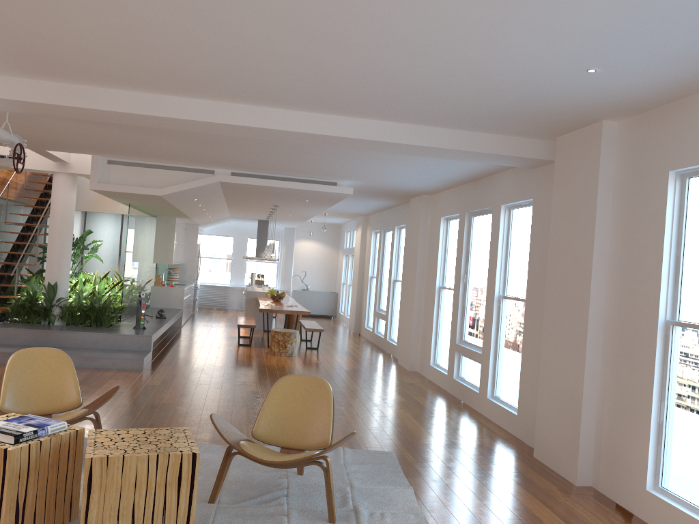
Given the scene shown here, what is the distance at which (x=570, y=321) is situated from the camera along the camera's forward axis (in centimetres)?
486

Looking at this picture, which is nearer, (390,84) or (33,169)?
(390,84)

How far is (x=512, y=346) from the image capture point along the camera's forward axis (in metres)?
6.31

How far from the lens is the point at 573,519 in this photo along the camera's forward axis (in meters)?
3.95

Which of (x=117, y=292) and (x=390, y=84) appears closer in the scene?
(x=390, y=84)

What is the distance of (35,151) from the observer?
7.83 meters

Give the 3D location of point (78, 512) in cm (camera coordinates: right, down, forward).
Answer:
(-156, 145, 349)

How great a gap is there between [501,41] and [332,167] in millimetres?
4194

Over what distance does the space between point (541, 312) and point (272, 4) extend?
150 inches

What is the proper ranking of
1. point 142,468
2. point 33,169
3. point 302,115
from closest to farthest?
point 142,468
point 302,115
point 33,169

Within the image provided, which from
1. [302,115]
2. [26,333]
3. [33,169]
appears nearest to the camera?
[302,115]

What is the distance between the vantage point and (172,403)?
20.3ft

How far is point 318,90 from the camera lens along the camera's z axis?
173 inches

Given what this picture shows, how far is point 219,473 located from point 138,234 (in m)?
7.64

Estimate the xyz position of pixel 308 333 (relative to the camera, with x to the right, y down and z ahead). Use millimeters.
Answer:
(-900, 1555, 13198)

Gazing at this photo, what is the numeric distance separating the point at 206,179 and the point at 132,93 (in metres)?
3.18

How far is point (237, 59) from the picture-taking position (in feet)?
12.6

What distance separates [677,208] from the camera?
13.2 ft

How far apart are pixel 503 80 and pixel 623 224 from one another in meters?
1.49

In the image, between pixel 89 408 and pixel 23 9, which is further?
pixel 89 408

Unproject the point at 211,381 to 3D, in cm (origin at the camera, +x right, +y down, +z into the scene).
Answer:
(-169, 146, 744)

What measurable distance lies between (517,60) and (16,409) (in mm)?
4101

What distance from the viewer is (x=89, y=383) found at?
680 centimetres
